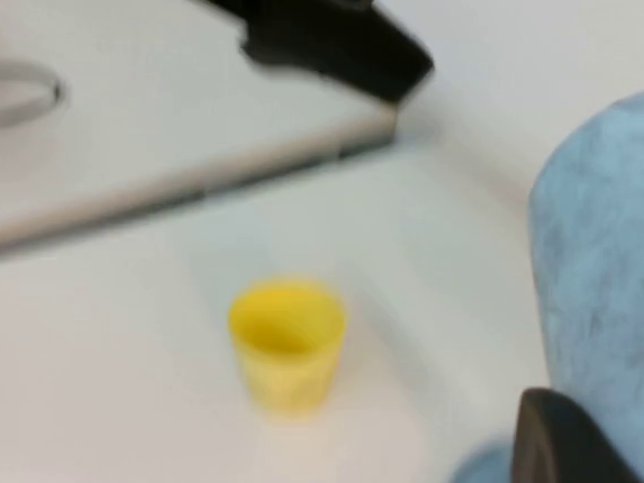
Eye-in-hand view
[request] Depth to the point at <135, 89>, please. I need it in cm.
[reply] Approx. 91.7cm
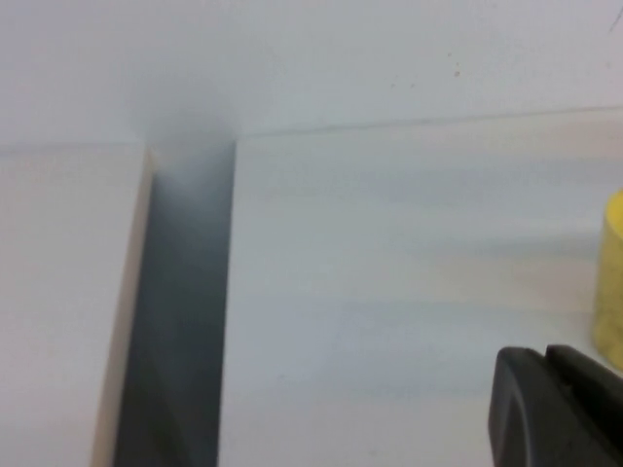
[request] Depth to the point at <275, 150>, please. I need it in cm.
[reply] Approx. 58.5cm
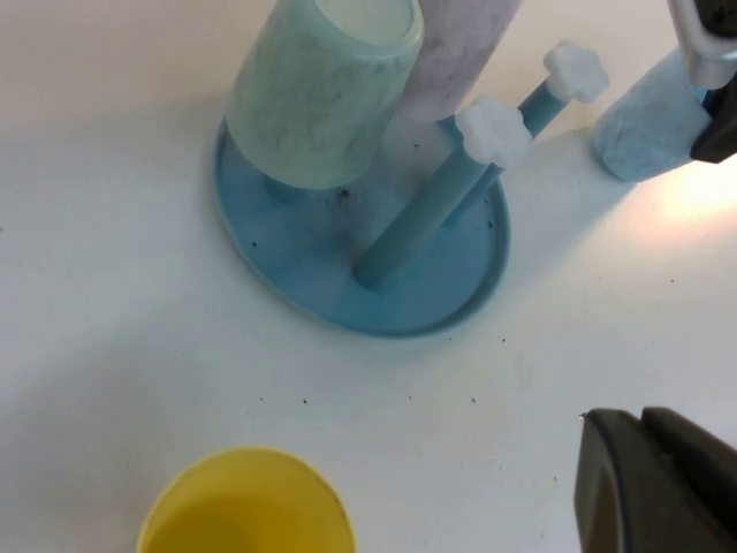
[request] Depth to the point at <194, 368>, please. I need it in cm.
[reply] Approx. 36.7cm
